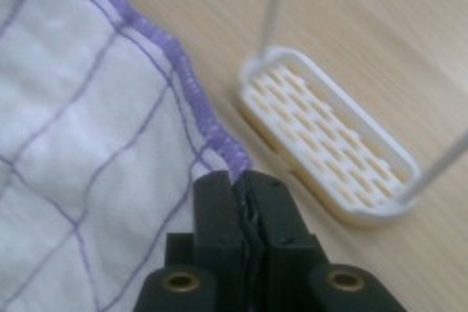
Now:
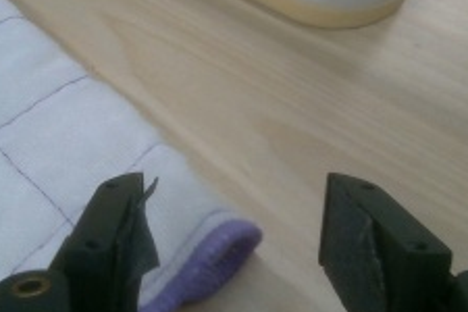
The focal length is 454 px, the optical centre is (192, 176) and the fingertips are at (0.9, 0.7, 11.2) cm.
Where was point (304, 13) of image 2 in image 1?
[340, 214]
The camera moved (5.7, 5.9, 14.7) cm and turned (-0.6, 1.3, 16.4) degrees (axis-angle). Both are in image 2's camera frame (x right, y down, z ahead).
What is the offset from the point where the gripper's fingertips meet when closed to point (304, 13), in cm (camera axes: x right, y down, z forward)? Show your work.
In image 1: (340, 214)
Lens distortion: small
Without the rotation = (340, 214) rotated by (0.6, -1.3, -16.4) degrees = (333, 167)
Parallax in y = 167 − 13 = 154 px
Pixels from centre = 167 − 176 = -9 px
Depth = (focal length × move down − pixels from centre × move ahead) / parallax = (454 × 5.9 − (-9) × 14.7) / 154 = (2678.6 − (-132.3)) / 154 = 2810.9 / 154 = 18.3 cm
Right of the camera = (x − centre x) × depth / focal length = (304 − 192) × 18.3 / 454 = 4.5 cm
Down from the camera = (y − centre y) × depth / focal length = (13 − 176) × 18.3 / 454 = -6.6 cm
Offset = (right, down, depth) − fingertips = (4.5, -6.6, 18.3) − (0.9, 0.7, 11.2) = (3.6, -7.3, 7.1) cm
If I closed now, would that point be between the fingertips? no
